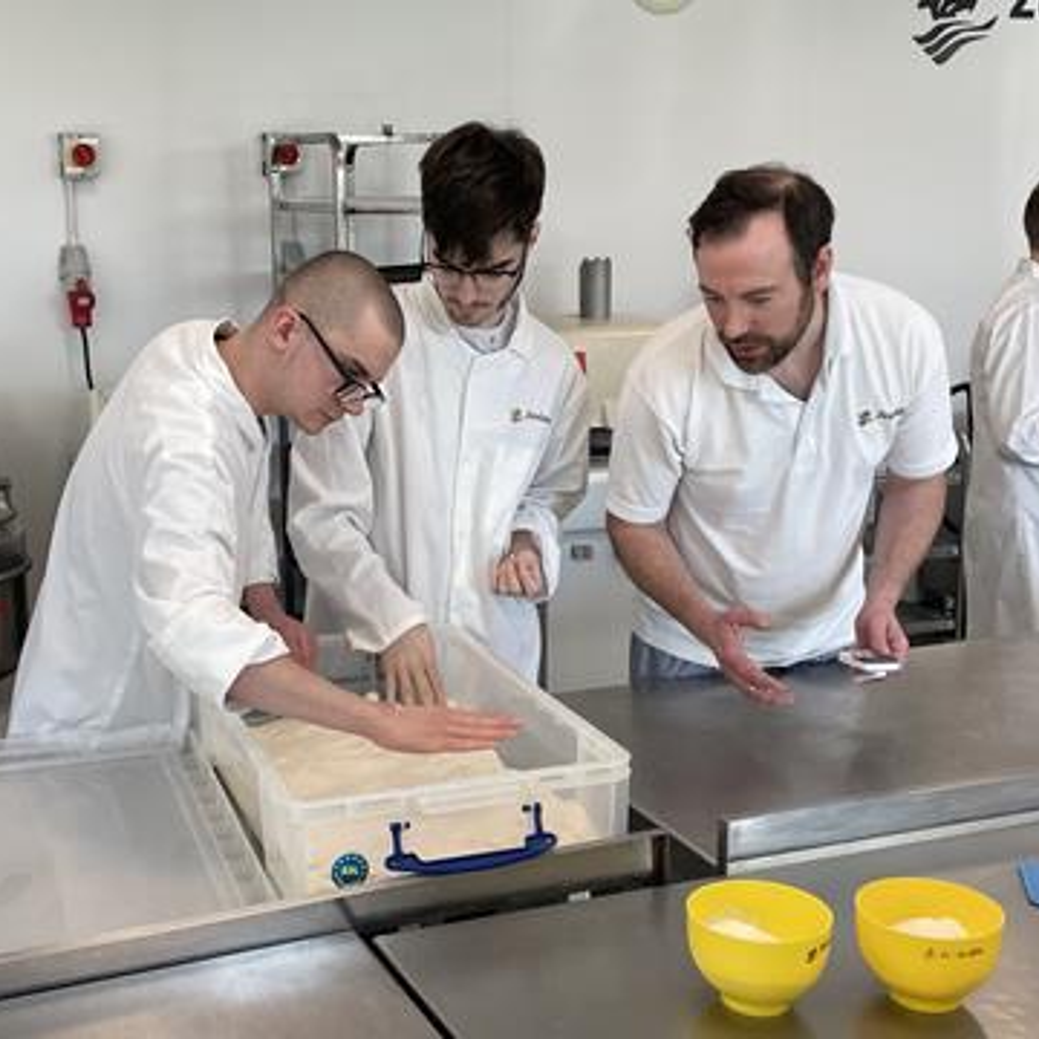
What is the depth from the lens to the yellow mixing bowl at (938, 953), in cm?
113.4
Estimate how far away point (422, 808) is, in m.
1.329
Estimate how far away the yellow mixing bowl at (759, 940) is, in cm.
112.0
